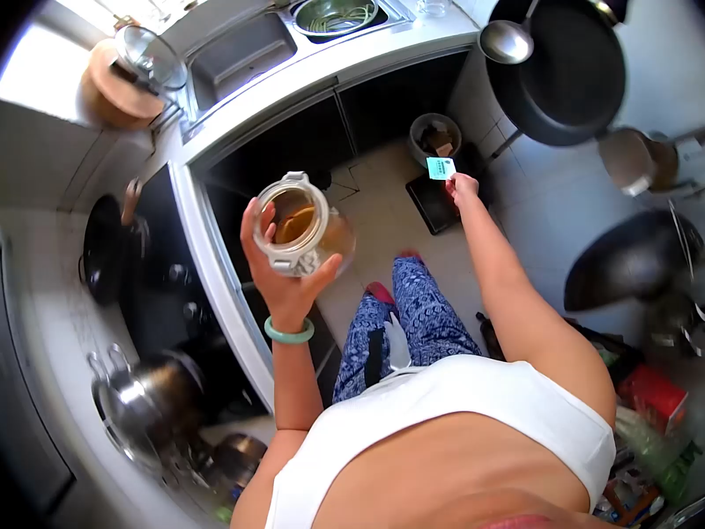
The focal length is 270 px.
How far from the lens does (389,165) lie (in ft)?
4.560

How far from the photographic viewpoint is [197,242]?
0.629m

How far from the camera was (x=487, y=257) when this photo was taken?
43.2 cm

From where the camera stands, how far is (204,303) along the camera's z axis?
62.8cm

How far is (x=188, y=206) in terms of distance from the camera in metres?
0.636

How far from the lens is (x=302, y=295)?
1.010 feet

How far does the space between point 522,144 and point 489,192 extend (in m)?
0.330

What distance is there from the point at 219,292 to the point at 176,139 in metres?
0.508

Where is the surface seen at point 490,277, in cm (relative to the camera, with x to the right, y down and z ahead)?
(22.7, 2.2, 40.6)

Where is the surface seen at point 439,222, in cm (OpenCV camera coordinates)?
(45.9, -22.1, 136.9)

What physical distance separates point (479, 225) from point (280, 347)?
1.352ft

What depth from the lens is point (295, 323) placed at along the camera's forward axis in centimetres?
33.2

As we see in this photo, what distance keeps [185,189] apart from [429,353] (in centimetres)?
75.1

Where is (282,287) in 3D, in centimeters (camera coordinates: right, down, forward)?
(-8.1, 2.6, 30.4)

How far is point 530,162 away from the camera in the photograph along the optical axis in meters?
0.724

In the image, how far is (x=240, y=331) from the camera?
2.161 ft
